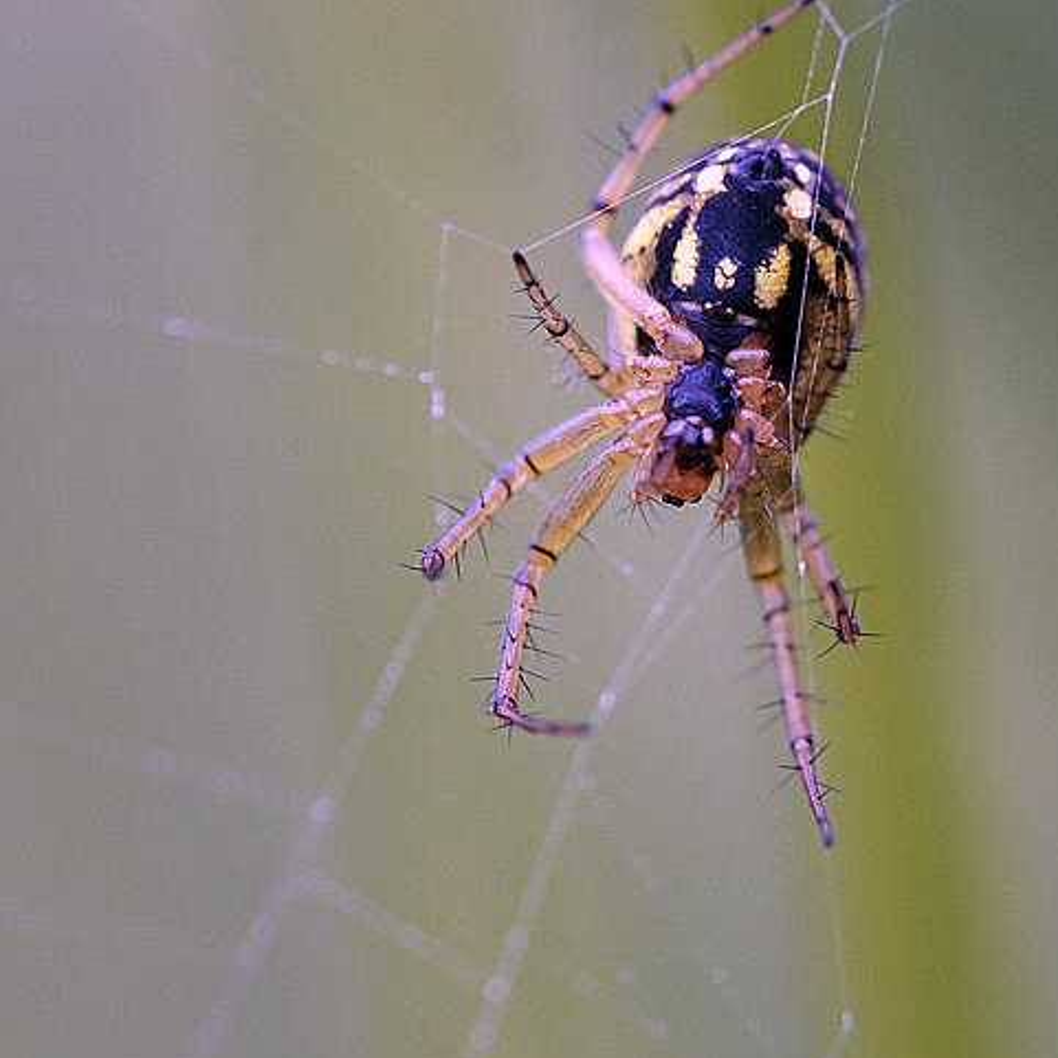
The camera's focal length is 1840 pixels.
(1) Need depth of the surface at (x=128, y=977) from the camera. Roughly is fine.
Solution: Roughly 5cm.
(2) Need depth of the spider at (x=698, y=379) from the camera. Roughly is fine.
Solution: Roughly 4cm.
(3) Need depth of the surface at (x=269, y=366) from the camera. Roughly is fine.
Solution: Roughly 5cm.
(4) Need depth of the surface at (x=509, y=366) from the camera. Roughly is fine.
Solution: Roughly 5cm.
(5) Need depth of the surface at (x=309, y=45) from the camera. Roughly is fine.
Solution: Roughly 5cm.
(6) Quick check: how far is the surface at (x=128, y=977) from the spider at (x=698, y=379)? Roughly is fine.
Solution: Roughly 2cm.
